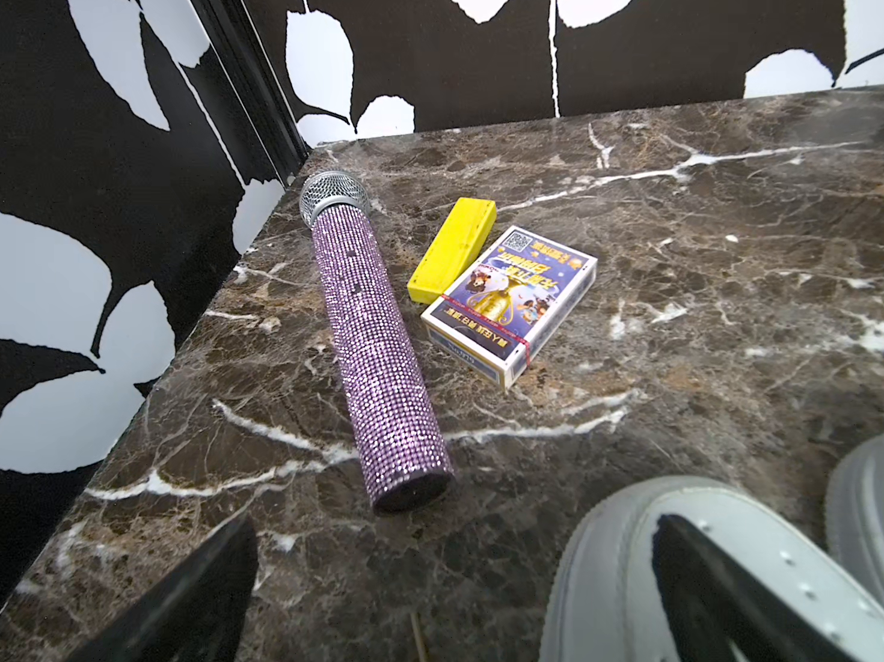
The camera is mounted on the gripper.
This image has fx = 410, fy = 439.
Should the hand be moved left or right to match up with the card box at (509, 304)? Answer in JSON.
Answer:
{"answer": "right"}
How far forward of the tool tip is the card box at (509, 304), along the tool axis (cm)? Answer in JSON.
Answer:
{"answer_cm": 13.7}
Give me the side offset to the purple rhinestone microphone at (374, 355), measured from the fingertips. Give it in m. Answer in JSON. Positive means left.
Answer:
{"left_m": 0.036}
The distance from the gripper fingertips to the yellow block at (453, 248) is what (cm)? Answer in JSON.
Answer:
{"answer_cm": 19.5}
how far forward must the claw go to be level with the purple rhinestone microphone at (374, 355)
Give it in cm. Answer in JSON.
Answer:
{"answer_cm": 10.5}
